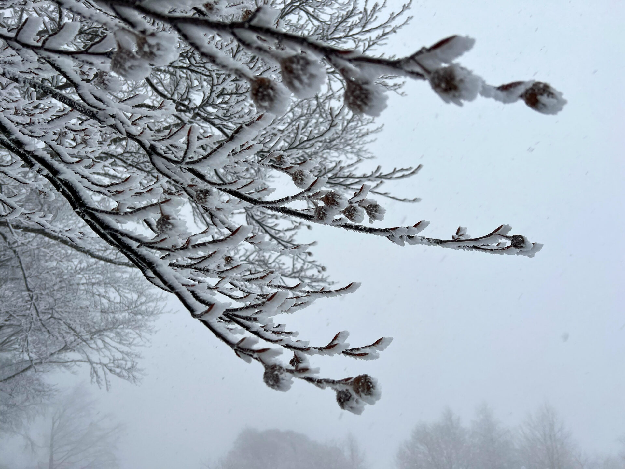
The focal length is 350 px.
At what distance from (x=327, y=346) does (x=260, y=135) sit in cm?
299

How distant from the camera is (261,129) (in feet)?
3.59

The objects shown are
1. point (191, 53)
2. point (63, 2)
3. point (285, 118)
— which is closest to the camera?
point (63, 2)

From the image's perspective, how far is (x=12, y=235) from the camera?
4809 mm

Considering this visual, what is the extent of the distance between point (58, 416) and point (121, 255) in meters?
20.0

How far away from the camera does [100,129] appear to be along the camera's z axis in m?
2.23

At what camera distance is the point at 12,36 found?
45.8 inches

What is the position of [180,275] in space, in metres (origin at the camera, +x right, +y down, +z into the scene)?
(-0.47, 0.15, 1.22)

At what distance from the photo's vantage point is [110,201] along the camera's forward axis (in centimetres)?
830

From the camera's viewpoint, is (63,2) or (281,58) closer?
(281,58)

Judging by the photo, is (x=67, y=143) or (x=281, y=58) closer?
(x=281, y=58)

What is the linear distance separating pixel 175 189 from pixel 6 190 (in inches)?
206

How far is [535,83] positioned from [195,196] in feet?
3.61

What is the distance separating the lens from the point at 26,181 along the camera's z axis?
1954 mm

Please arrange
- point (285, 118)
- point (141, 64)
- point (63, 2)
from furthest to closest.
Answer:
point (285, 118) → point (63, 2) → point (141, 64)

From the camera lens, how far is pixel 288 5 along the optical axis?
429 centimetres

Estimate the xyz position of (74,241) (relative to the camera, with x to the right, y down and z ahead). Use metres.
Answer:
(-1.46, 0.04, 2.12)

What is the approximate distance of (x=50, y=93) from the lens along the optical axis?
1532mm

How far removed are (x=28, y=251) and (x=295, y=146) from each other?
6656 millimetres

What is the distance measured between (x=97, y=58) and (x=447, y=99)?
100cm

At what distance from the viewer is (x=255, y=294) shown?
1553 mm

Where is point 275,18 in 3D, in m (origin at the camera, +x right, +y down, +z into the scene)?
(-0.08, -0.44, 0.72)

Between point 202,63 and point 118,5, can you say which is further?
point 202,63
